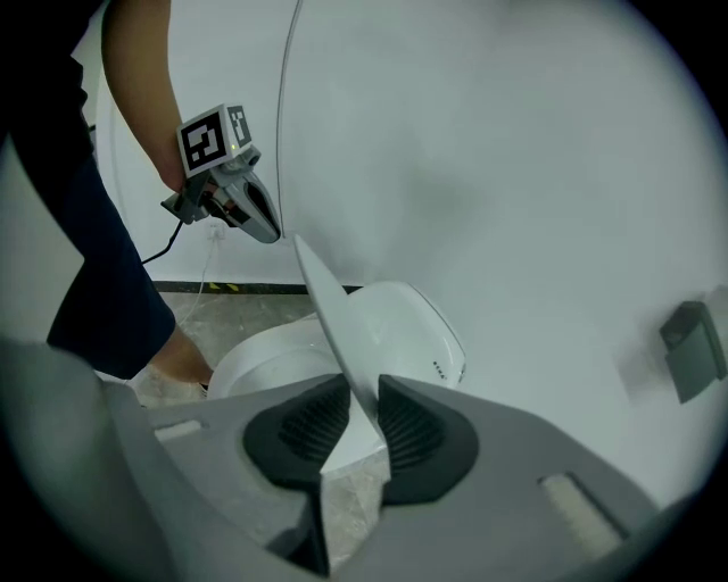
[request] i need the depth for pixel 377,250
[reply] 1.093 m.
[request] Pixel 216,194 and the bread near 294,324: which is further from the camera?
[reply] Not in frame.
[request] At which pixel can you see any white oval toilet seat, and how far away, in metres?
[reply] 258,358, 0.370 m
